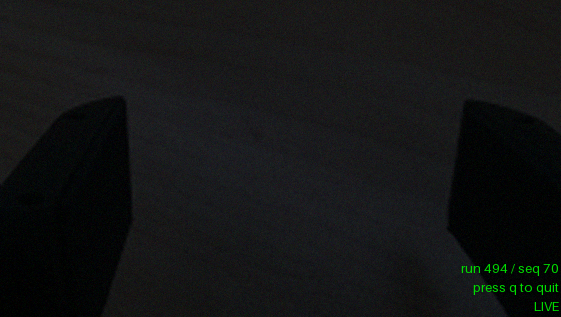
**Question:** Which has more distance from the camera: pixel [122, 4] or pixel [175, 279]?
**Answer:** Pixel [122, 4] is deeper.

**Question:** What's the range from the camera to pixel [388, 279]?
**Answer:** Roughly 0.119m from the viewpoint.

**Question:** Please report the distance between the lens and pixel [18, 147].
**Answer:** I'd say 0.131m.

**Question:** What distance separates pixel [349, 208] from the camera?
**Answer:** Roughly 0.125m from the viewpoint.

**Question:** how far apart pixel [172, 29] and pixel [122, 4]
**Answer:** ~0.016m

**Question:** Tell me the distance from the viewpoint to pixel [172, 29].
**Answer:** 0.147m from the camera.

